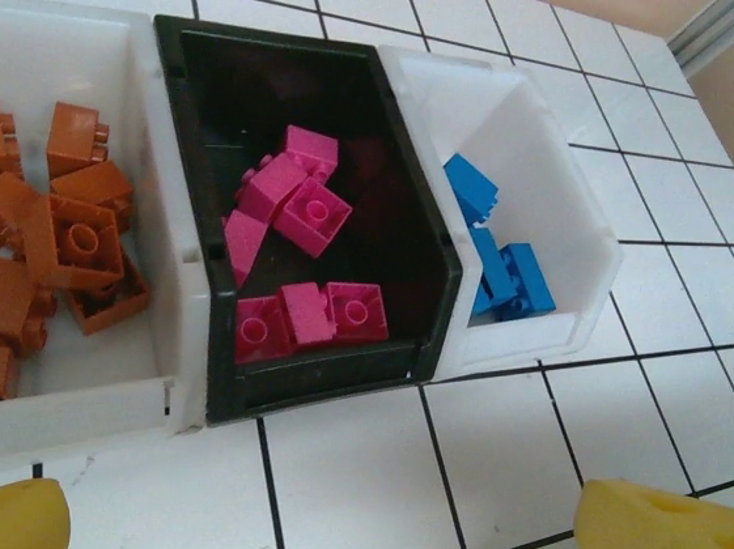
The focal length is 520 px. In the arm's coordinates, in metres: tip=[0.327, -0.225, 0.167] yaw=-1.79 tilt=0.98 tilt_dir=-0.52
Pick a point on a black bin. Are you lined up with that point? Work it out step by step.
Black bin: pixel (196, 196)
Spot straight below the gripper: (173, 542)
Offset right in the image ≈ -0.019 m (measured parallel to the ground, though from here the point appears right of the landing spot)
Offset up in the image ≈ 0.121 m
Image right, in the arm's axes = (cos(yaw), sin(yaw)) = (cos(-1.79), sin(-1.79)) = (-0.217, -0.976)
Image up, in the arm's axes = (-sin(yaw), cos(yaw)) = (0.976, -0.217)
Move = offset right × image right + offset up × image up = -0.019 × (-0.217, -0.976) + 0.121 × (0.976, -0.217) = (0.122, -0.008) m
Goal = tip + move = (0.327, -0.225) + (0.122, -0.008) = (0.449, -0.233) m
Length of the move = √(0.122² + (-0.008)²) = 0.122 m
Lined up (within 0.02 m)? 0.122 ≥ 0.02, so no
